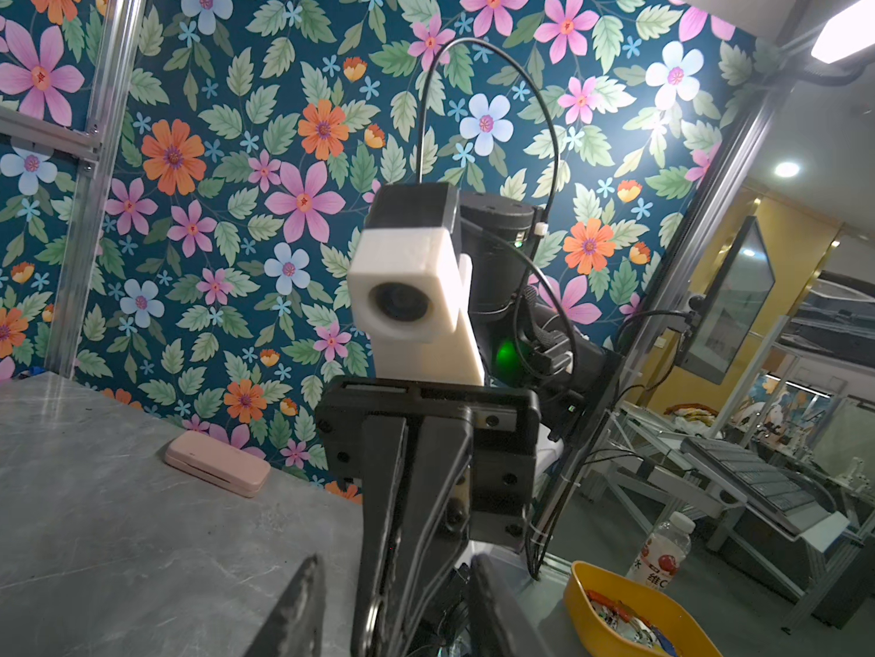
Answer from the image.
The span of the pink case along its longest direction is 168 mm.
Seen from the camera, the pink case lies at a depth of 652 mm.
